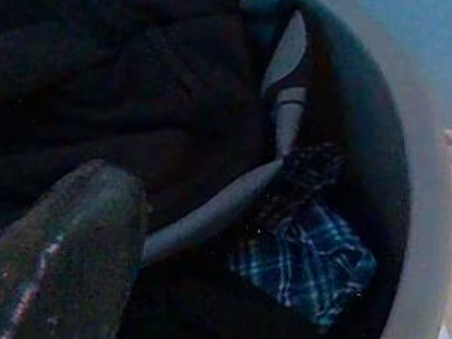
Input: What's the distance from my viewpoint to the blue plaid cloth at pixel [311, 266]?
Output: The blue plaid cloth at pixel [311, 266] sits about 26.2 cm away.
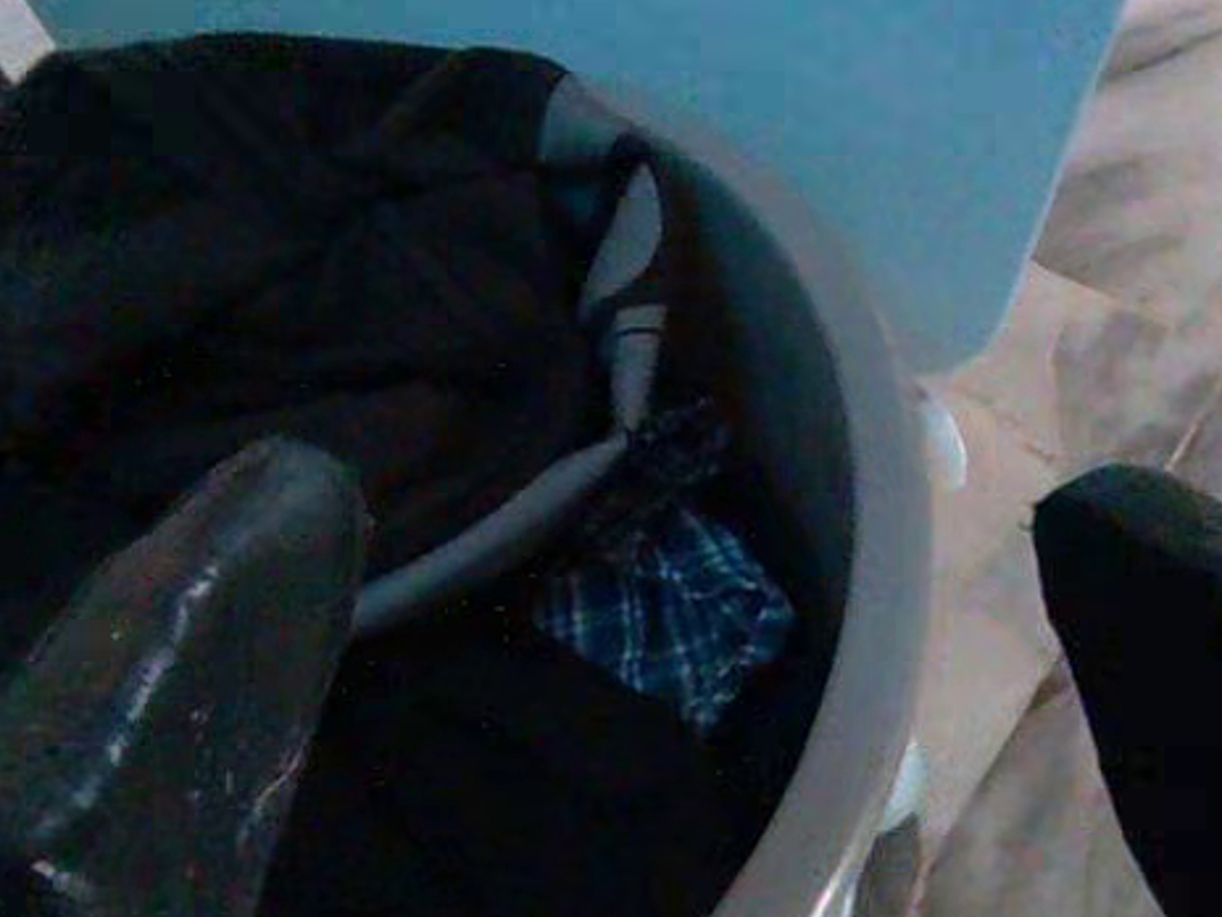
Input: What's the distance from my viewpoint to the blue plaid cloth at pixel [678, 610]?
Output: The blue plaid cloth at pixel [678, 610] sits about 26.4 cm away.
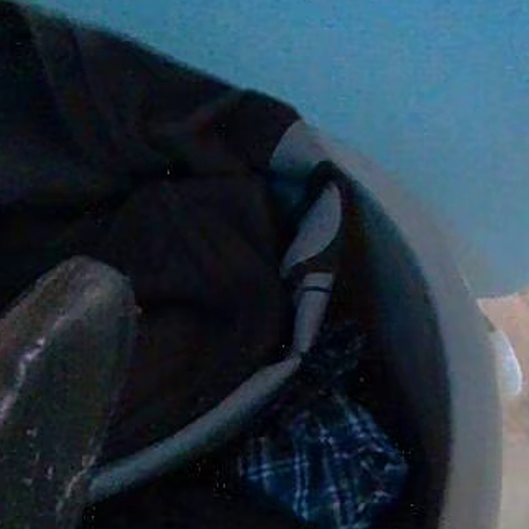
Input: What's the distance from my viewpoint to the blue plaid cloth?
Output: The blue plaid cloth sits about 25.2 cm away.
